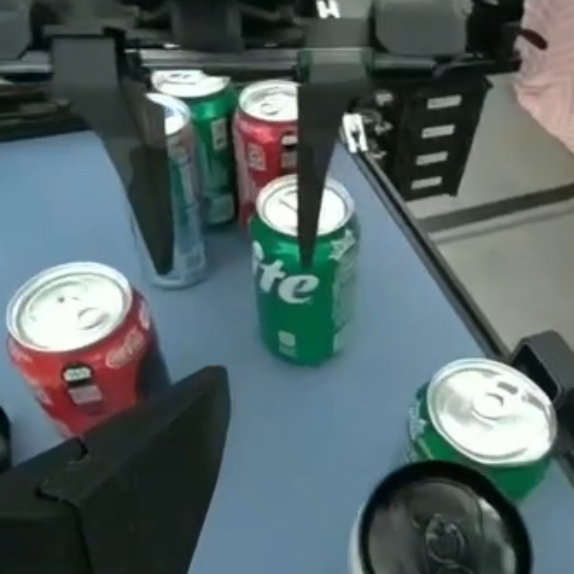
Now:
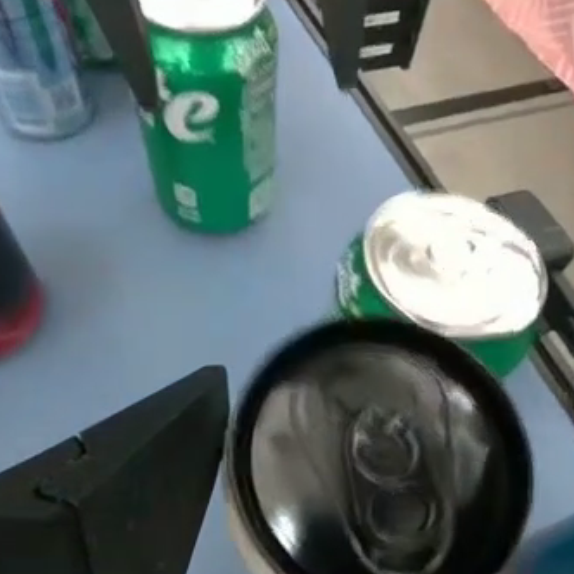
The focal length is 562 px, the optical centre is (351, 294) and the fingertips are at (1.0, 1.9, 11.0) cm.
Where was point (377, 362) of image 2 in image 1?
[439, 489]
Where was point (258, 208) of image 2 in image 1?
[338, 346]
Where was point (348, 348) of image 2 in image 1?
[421, 482]
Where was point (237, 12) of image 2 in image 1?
[334, 221]
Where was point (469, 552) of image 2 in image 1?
out of view
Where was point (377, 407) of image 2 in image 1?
[440, 517]
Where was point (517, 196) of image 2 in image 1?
[545, 336]
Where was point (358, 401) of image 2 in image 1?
[428, 514]
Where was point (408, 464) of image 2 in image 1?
[459, 551]
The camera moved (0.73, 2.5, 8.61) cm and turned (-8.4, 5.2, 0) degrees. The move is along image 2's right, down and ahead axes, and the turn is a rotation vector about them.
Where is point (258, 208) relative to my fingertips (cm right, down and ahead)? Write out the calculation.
Match in image 1: (338, 346)
Lens distortion: small
With the camera's turn undone = (338, 346) rotated by (8.4, -5.2, 0) degrees = (287, 263)
Parallax in y = 263 - 208 = 55 px
Pixels from centre = 263 - 294 = -31 px
Depth = (focal length * move down - pixels from centre * move ahead) / parallax = (562 * 2.5 - (-31) * 8.61) / 55 = (1405 - (-266.91)) / 55 = 1671.91 / 55 = 30.4 cm
Right of the camera = (x - centre x) * depth / focal length = (258 - 351) * 30.4 / 562 = -5.0 cm
Down from the camera = (y - centre y) * depth / focal length = (208 - 294) * 30.4 / 562 = -4.7 cm
From the fingertips = (right, down, depth) - fingertips = (-5.0, -4.7, 30.4) - (1.0, 1.9, 11.0) = (-6.0, -6.6, 19.4) cm
Would the fingertips close on that exact spot? no
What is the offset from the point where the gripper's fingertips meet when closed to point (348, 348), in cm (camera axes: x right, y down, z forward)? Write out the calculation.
Match in image 1: (421, 482)
Lens distortion: small
With the camera's turn undone = (421, 482) rotated by (8.4, -5.2, 0) degrees = (368, 393)
Parallax in y = 393 - 348 = 45 px
Pixels from centre = 393 - 294 = 99 px
Depth = (focal length * move down - pixels from centre * move ahead) / parallax = (562 * 2.5 - 99 * 8.61) / 45 = (1405 - 852.39) / 45 = 552.61 / 45 = 12.3 cm
Right of the camera = (x - centre x) * depth / focal length = (348 - 351) * 12.3 / 562 = -0.1 cm
Down from the camera = (y - centre y) * depth / focal length = (348 - 294) * 12.3 / 562 = 1.2 cm
From the fingertips = (right, down, depth) - fingertips = (-0.1, 1.2, 12.3) - (1.0, 1.9, 11.0) = (-1.1, -0.7, 1.3) cm
Would the fingertips close on that exact spot? maybe
